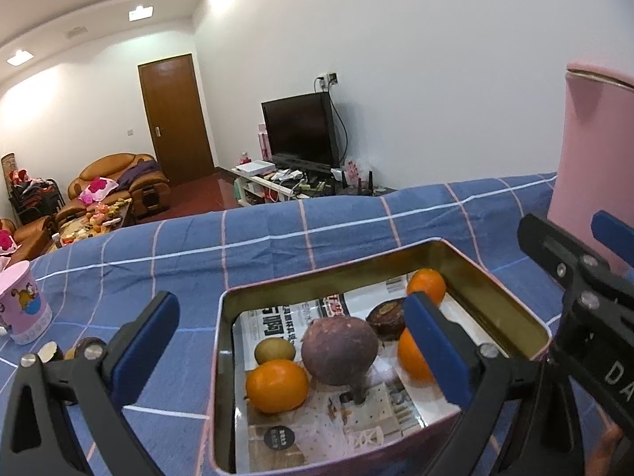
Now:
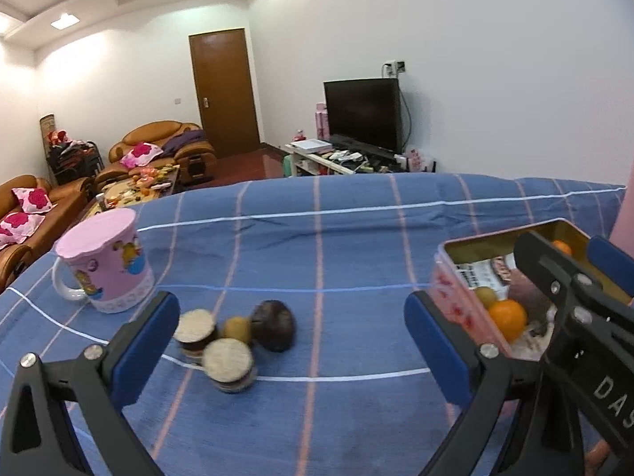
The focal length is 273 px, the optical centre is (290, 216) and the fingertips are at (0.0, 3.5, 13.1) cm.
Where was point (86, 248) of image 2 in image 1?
out of view
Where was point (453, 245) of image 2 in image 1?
[246, 290]
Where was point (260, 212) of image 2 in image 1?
[116, 259]
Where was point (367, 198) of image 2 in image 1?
[196, 240]
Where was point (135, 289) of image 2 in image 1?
[34, 326]
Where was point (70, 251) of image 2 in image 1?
out of view
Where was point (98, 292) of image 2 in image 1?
[9, 329]
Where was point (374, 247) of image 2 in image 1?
[196, 289]
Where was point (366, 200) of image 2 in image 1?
[195, 243]
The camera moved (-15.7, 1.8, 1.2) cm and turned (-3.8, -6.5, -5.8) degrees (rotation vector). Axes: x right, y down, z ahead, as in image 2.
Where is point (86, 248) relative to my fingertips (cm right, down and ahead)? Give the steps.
Same point in image 1: out of view, so can't triangulate
Estimated depth ≈ 19.5 cm
Right of the camera ≈ -18.5 cm
Down from the camera ≈ 3.0 cm
Offset = (right, down, depth) - fingertips = (-18.5, 3.0, 19.5) - (0.0, 3.5, 13.1) = (-18.5, -0.5, 6.4) cm
Between the fingers? no
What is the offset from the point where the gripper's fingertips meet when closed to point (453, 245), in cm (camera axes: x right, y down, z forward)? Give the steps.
Same point in image 1: (246, 290)
Lens distortion: too large to triangulate
Estimated depth ≈ 20.6 cm
Right of the camera ≈ 14.2 cm
Down from the camera ≈ 2.6 cm
Offset = (right, down, depth) - fingertips = (14.2, 2.6, 20.6) - (0.0, 3.5, 13.1) = (14.2, -0.9, 7.5) cm
Between the fingers? no
